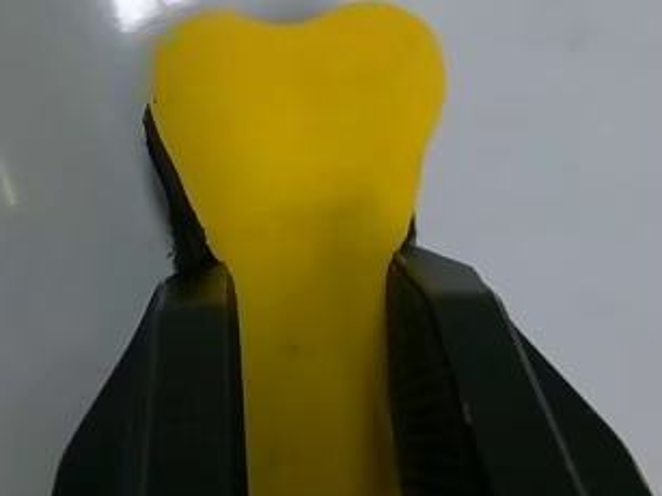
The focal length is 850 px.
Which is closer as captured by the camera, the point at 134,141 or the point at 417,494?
the point at 417,494

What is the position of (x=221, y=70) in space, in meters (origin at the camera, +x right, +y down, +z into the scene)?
(-0.013, -0.021, 0.098)

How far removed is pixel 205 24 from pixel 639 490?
6.6cm

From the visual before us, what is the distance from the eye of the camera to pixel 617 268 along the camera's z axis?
130mm

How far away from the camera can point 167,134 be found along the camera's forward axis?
0.10 meters

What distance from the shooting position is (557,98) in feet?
0.42

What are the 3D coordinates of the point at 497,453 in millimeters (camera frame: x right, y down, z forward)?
(13, 16, 68)

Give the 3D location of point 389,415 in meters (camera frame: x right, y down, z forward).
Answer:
(0.006, 0.019, 0.098)

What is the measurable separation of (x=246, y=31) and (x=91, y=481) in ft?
0.19

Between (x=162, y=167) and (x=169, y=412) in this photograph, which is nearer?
(x=169, y=412)

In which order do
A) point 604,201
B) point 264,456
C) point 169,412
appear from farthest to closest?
1. point 604,201
2. point 264,456
3. point 169,412

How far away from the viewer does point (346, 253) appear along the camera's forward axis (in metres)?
0.10

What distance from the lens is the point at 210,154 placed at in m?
0.10

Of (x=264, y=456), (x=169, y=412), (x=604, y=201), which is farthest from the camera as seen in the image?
(x=604, y=201)

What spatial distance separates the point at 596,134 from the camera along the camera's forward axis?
0.421ft

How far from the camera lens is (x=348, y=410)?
9.6 centimetres

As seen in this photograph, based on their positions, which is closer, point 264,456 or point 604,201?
point 264,456

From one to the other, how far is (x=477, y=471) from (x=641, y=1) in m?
0.09

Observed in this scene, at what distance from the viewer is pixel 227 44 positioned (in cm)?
9.9

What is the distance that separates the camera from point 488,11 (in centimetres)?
12.5

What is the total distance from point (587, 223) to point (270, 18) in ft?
0.18
